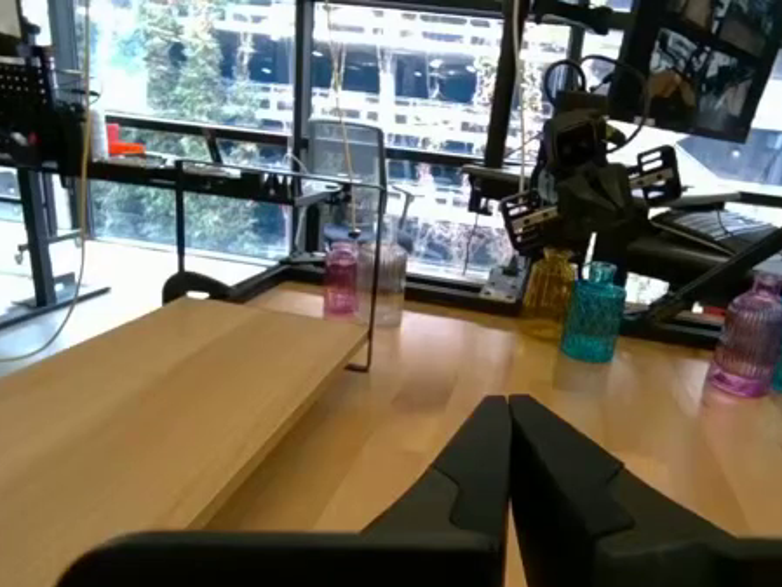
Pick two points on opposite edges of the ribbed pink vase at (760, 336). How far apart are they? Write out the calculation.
Real size ≈ 5.8 cm
Opposite edges: (724, 327), (781, 342)
Apparent size = √((781 − 724)² + (342 − 327)²) = 59 px
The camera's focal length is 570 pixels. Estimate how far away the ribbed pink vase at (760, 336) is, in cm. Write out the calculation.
Distance from the camera = focal length × real size / apparent size = 570 × 5.8 / 59 = 56.0 cm
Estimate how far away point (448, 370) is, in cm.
57.9
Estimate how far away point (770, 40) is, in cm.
118.7
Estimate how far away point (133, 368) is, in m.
0.411
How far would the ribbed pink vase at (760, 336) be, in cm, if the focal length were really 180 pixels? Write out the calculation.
Distance from the camera = focal length × real size / apparent size = 180 × 5.8 / 59 = 17.7 cm
